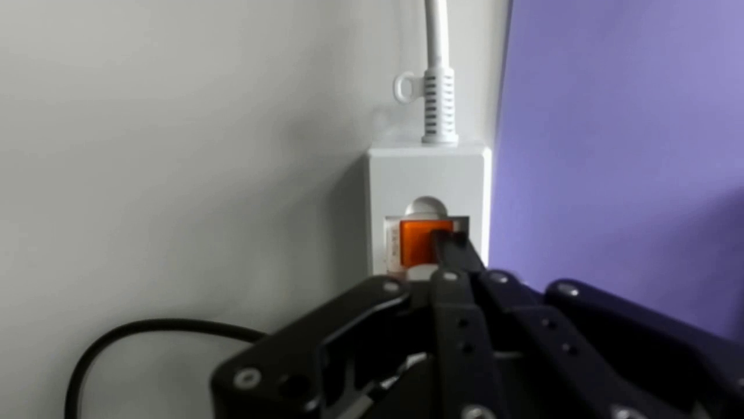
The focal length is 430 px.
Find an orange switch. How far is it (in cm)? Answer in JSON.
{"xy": [417, 252], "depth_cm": 16.9}
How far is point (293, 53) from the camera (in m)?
0.200
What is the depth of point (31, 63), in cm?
22.8
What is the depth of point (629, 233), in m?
0.193
